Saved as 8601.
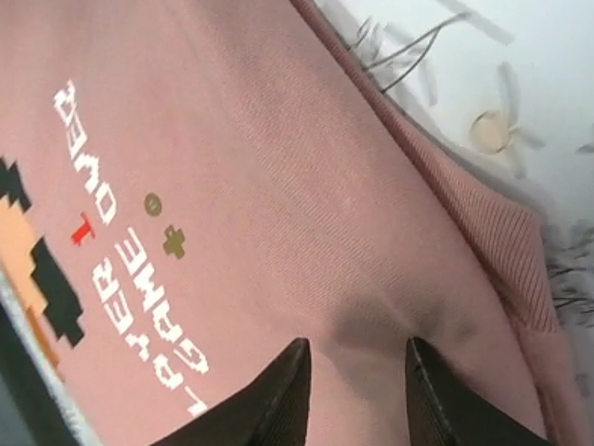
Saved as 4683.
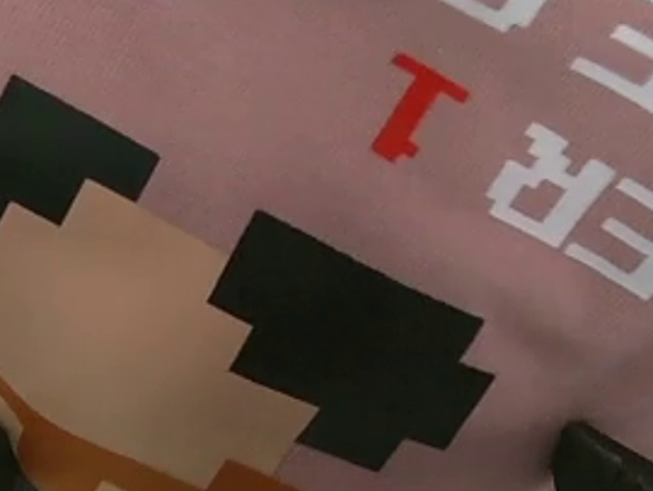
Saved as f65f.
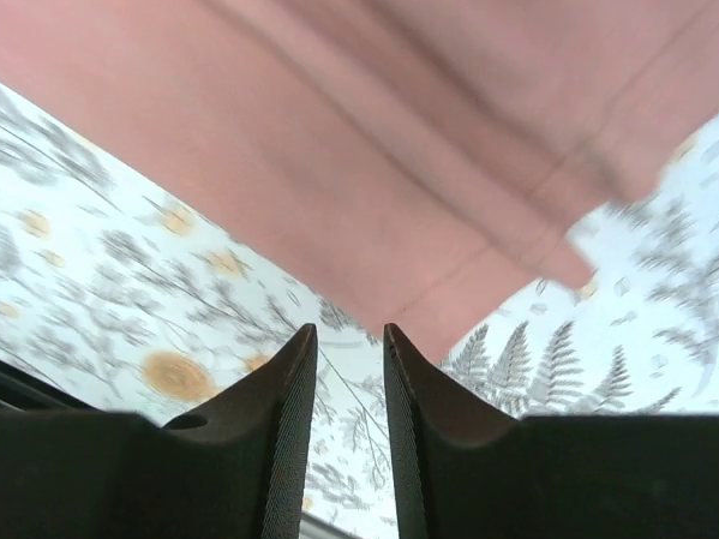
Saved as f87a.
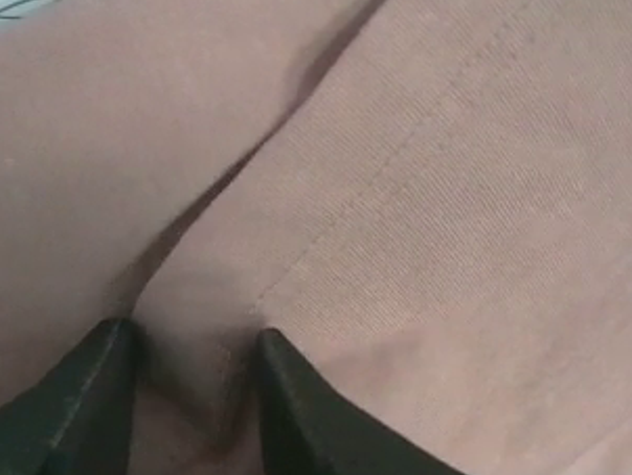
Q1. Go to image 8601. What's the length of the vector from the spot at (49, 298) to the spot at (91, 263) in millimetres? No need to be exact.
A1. 40

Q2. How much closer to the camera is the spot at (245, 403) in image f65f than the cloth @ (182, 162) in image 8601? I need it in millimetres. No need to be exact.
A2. 102

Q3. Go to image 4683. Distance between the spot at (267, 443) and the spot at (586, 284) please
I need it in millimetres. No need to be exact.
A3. 51

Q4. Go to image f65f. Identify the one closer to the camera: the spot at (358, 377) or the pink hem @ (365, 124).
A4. pink hem @ (365, 124)

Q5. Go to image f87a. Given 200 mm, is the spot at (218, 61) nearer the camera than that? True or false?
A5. True

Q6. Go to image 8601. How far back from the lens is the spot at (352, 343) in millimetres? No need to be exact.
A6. 154

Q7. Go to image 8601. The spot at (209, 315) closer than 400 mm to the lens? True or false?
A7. True

